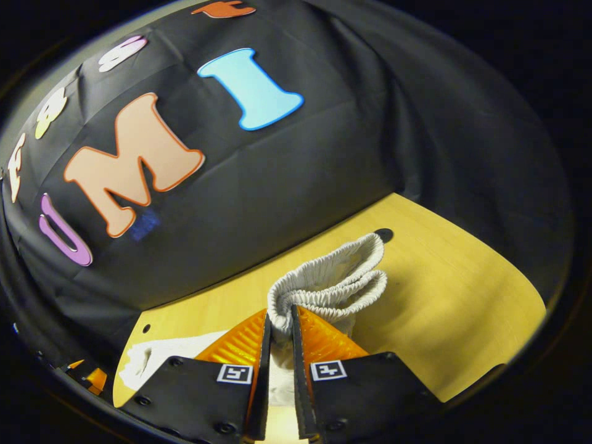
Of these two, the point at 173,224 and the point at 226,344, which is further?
the point at 173,224

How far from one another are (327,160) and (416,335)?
0.456 metres

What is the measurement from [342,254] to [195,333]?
46.7 cm

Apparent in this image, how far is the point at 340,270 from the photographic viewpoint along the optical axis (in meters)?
0.196

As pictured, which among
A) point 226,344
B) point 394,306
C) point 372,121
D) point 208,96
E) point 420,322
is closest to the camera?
point 226,344

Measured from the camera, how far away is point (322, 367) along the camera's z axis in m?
0.059

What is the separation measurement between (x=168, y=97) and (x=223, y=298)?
0.644m

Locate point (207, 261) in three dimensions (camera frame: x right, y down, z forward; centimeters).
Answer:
(-26.4, 13.6, 54.1)

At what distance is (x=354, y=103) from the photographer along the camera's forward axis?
1.361ft

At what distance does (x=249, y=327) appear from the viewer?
10.3 centimetres

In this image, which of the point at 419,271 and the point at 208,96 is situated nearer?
the point at 419,271

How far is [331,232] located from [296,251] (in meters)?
0.116

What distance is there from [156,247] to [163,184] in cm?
23.0

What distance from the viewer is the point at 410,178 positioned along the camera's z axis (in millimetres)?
526

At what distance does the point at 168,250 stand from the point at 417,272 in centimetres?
63.6

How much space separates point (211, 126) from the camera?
0.395 m

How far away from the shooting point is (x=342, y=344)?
83 millimetres

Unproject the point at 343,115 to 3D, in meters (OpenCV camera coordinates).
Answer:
(0.128, -0.307, 0.426)

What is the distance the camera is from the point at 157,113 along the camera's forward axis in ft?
1.098

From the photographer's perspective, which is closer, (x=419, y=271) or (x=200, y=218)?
(x=419, y=271)

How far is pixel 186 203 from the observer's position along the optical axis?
45.5 centimetres

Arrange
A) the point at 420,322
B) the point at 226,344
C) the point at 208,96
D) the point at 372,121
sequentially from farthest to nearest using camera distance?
the point at 372,121 > the point at 208,96 > the point at 420,322 > the point at 226,344

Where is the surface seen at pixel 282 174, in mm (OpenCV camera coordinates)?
(-32, -133, 470)
